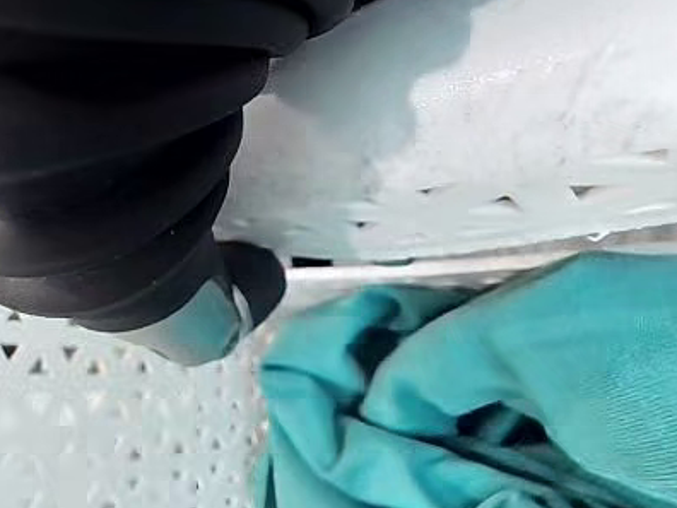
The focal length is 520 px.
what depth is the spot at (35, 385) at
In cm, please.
14.4 centimetres
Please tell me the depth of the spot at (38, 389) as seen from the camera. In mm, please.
145 millimetres
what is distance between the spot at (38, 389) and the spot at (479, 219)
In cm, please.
12.8 centimetres
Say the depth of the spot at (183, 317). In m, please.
0.084 metres
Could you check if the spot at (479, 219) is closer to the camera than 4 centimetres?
no
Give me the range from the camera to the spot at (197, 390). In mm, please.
193 millimetres
